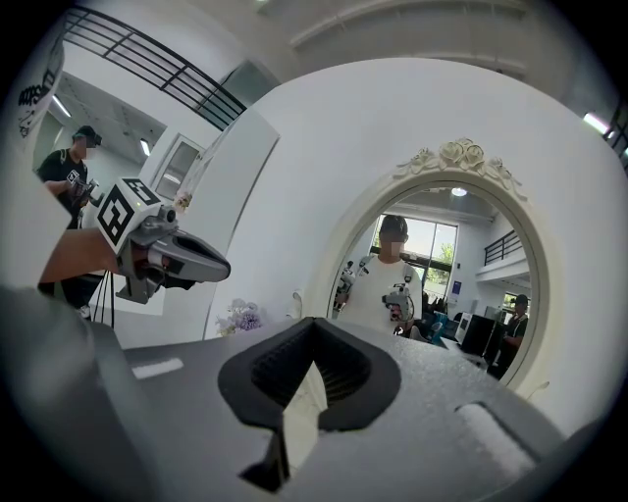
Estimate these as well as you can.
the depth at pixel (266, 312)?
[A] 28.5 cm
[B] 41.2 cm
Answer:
B
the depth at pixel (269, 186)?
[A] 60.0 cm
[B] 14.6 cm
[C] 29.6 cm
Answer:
A
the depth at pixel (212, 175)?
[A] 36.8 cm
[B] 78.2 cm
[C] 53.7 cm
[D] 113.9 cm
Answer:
C
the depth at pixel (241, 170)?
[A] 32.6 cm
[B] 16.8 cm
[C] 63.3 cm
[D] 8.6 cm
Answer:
C
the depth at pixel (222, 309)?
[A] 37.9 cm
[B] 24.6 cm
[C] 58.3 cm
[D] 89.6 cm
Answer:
C
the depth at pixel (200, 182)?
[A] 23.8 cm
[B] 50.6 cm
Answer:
B
